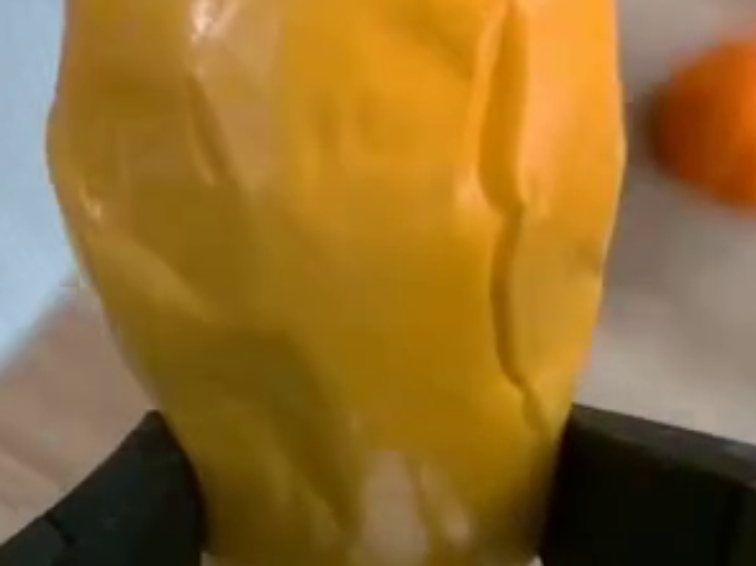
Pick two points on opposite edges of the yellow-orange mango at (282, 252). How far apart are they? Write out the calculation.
Actual span ≈ 5.5 cm
Opposite edges: (78, 252), (608, 252)
Apparent span = 608 - 78 = 530 px
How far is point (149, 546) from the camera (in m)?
0.072
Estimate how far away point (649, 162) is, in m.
0.216
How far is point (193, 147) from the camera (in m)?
0.073
